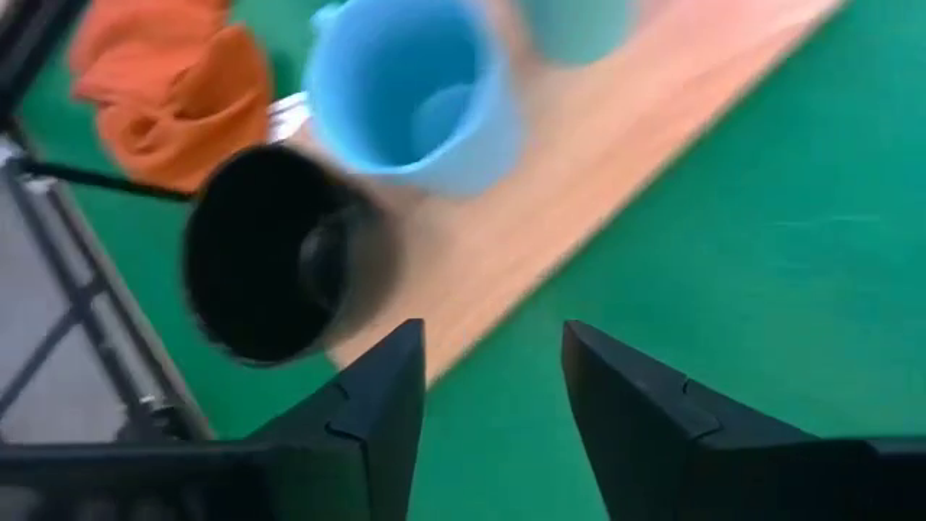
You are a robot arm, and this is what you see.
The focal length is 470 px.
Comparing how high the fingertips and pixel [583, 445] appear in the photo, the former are higher.
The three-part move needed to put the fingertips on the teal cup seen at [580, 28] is 4.7 cm right, 8.3 cm up and 16.0 cm forward.
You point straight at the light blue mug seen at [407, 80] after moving 4.2 cm left and 5.9 cm up.
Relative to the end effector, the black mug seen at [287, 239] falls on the left.
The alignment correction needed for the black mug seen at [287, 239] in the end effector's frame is 13.0 cm left and 4.2 cm down.
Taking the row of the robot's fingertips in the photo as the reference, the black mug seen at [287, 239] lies above it.
